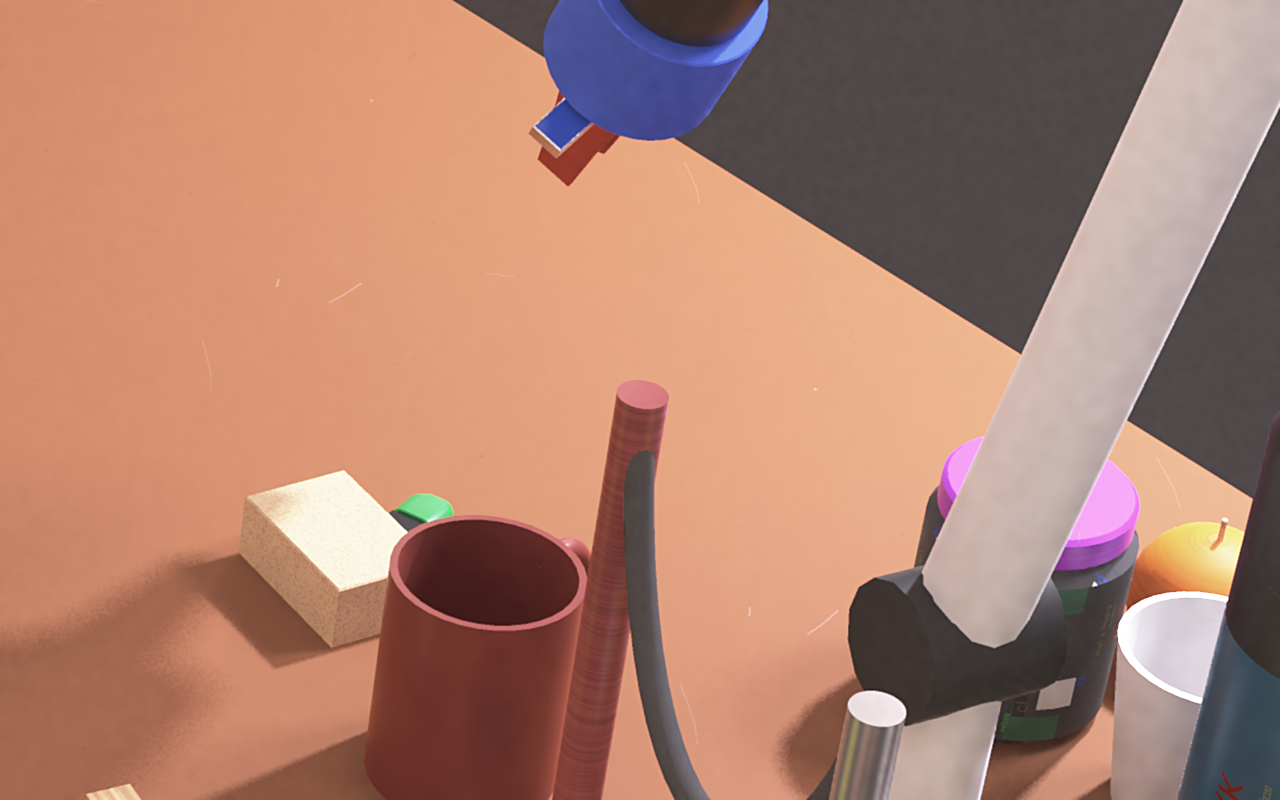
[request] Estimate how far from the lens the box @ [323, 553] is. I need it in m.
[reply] 1.81 m
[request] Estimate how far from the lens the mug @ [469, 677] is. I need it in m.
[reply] 1.69 m
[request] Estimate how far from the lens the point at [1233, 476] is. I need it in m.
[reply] 3.64 m
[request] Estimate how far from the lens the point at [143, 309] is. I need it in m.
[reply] 2.00 m
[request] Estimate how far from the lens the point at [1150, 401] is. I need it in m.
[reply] 3.72 m
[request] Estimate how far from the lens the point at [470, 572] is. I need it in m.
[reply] 1.75 m
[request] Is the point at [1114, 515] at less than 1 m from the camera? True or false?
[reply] False
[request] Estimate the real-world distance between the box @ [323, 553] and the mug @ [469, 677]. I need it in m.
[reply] 0.15 m
